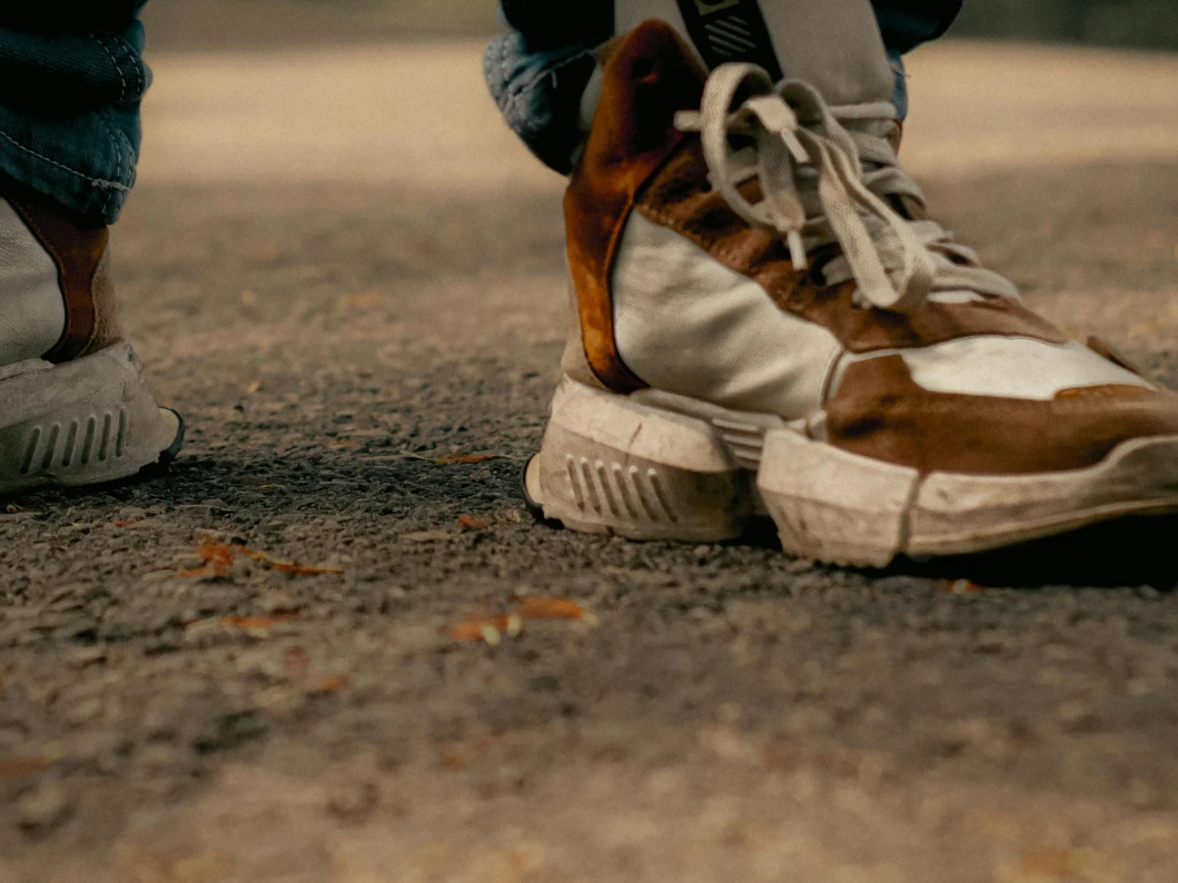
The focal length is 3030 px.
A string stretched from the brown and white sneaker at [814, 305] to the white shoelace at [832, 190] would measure 44 mm.
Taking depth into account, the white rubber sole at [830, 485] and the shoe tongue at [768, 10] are 183 mm apart.
